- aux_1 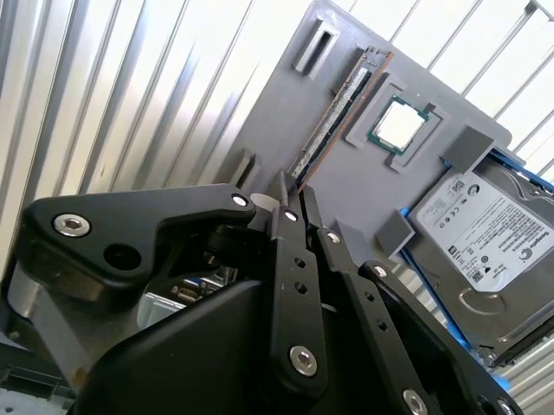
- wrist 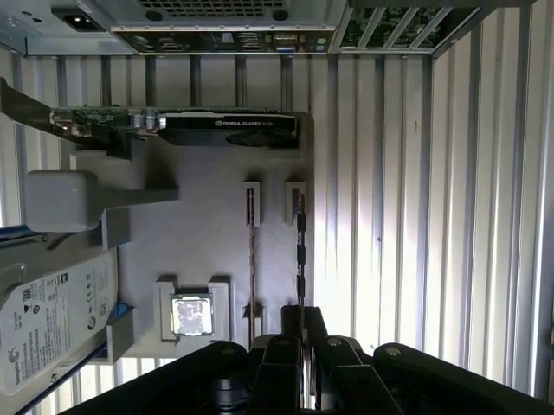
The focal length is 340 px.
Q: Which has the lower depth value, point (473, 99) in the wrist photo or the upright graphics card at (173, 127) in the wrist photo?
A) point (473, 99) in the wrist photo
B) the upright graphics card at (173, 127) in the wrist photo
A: B)
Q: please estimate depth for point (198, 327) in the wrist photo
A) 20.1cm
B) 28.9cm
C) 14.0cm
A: B)
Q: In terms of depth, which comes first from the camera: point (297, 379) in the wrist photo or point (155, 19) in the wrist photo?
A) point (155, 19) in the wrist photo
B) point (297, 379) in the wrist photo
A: B)
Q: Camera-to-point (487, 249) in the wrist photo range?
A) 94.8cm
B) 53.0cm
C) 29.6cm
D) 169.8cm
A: C)
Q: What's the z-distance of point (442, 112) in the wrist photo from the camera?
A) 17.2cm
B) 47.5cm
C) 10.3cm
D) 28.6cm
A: D)
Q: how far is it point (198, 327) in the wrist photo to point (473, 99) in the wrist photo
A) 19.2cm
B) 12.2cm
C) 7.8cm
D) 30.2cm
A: D)
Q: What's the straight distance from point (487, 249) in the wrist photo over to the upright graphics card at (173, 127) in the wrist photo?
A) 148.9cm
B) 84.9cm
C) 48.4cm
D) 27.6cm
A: D)
